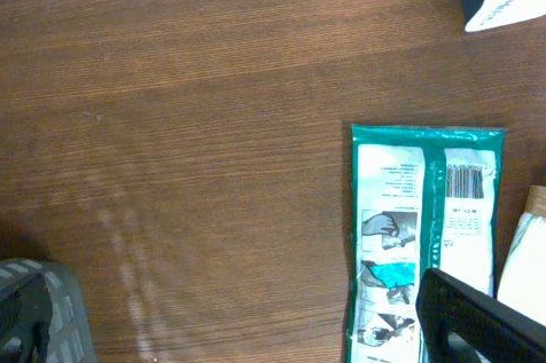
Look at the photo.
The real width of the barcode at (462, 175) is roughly 34 millimetres.
